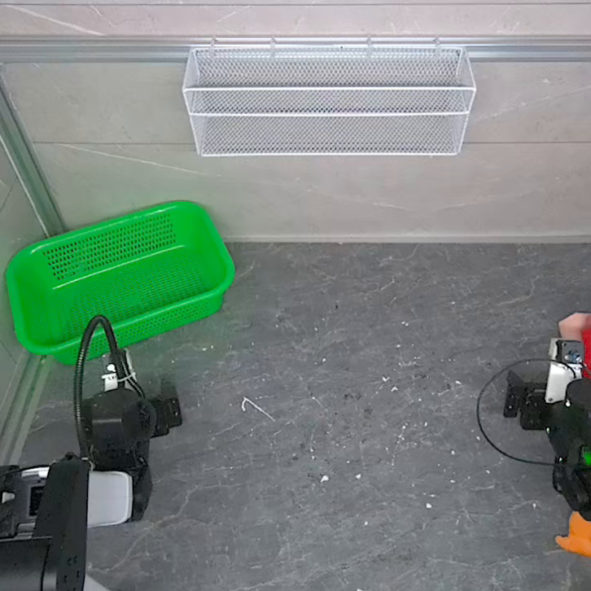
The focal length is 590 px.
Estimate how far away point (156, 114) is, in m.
1.036
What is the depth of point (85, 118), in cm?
104.2
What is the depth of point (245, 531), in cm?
86.0
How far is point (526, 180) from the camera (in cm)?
114.3
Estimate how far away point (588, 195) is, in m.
1.181
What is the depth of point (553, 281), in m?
1.173
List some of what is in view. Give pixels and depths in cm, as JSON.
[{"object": "white wire mesh shelf", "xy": [422, 116], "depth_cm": 100.5}]
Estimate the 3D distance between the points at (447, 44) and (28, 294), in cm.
85.9
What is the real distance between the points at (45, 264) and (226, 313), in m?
0.352
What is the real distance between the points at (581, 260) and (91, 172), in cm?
98.9
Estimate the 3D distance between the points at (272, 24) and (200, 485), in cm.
71.8
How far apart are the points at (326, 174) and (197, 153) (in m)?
0.280
